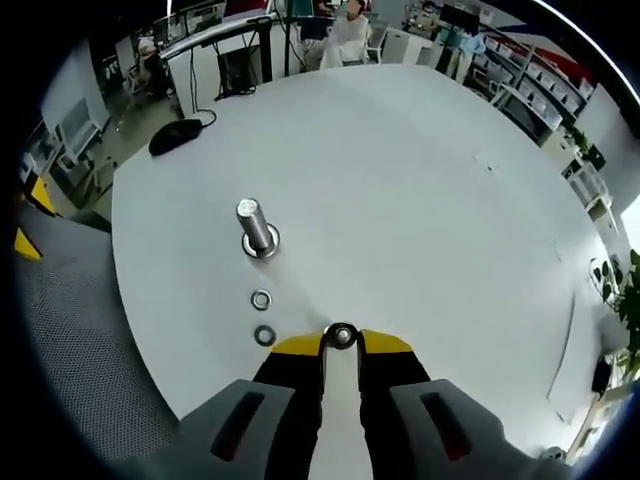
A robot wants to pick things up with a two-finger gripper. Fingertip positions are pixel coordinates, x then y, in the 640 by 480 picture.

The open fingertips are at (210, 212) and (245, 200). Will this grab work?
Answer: No

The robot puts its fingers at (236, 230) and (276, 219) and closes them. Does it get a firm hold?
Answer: Yes

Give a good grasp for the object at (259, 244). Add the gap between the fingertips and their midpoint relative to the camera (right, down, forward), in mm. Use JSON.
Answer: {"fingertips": [[235, 241], [278, 219]], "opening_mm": 41, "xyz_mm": [-62, -8, 166]}

